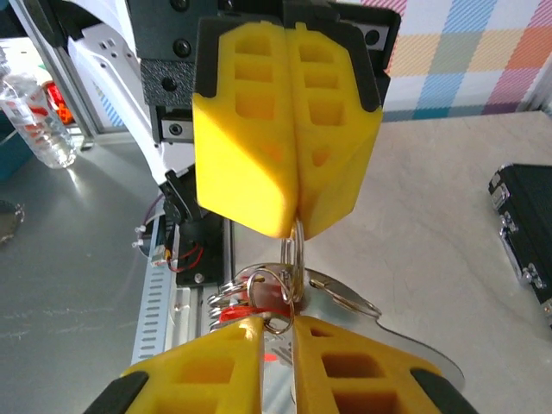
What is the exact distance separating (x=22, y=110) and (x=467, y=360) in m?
0.769

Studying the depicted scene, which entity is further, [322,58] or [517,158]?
[517,158]

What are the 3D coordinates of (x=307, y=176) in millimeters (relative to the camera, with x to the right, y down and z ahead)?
(8, -7, 75)

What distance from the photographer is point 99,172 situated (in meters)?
0.661

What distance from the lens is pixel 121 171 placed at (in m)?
0.660

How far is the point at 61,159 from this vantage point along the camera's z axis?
65.8cm

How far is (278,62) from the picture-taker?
0.304ft

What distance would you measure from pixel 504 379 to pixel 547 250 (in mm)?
178

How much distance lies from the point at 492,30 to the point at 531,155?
0.262 meters

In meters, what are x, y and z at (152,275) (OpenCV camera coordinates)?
(-0.181, 0.102, 0.510)

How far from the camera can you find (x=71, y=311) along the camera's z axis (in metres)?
0.474

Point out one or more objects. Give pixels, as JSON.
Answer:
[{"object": "keyring", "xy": [250, 312]}, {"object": "keys", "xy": [345, 300]}]

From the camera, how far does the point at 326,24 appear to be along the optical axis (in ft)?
0.352

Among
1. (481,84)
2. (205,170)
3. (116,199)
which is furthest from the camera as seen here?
(481,84)

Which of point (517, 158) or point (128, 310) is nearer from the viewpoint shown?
point (128, 310)

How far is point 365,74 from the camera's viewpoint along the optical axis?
0.315ft

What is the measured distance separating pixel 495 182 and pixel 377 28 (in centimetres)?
54.7

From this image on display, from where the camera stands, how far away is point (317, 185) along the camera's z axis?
2.94 inches
